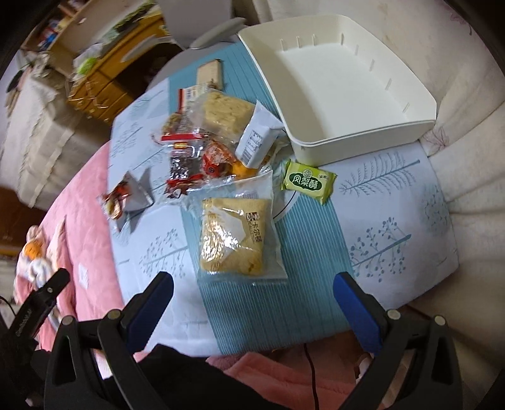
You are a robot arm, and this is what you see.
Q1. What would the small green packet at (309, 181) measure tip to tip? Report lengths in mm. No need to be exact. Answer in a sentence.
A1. At full length, the small green packet at (309, 181) measures close to 73 millimeters.

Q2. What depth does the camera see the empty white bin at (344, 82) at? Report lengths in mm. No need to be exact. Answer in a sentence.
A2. Measured from the camera, the empty white bin at (344, 82) is 285 millimeters away.

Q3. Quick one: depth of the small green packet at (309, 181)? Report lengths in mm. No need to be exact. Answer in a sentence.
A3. The depth at the small green packet at (309, 181) is 263 millimeters.

